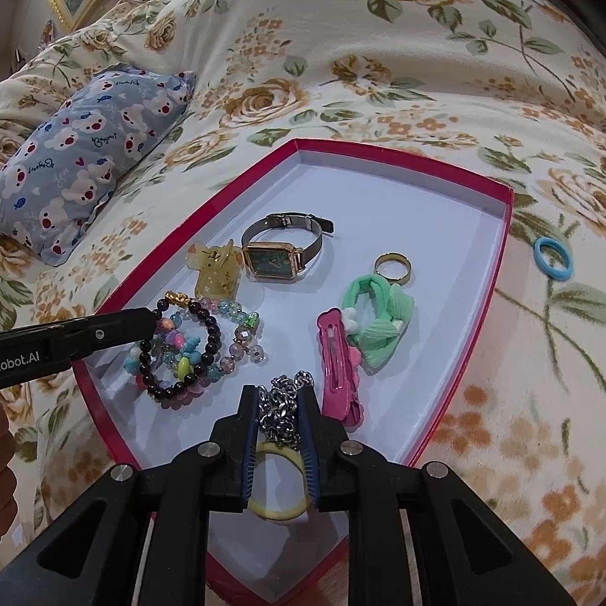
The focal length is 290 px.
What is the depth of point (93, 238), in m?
0.393
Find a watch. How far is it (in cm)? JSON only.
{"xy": [270, 259], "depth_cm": 17.2}
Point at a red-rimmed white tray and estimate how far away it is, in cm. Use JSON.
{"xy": [386, 201], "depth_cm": 19.1}
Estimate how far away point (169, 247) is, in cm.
20.7
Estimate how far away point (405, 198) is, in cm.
18.7
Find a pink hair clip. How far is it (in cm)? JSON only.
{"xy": [342, 358], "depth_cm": 12.5}
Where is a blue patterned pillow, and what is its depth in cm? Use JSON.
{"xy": [52, 188], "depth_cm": 36.7}
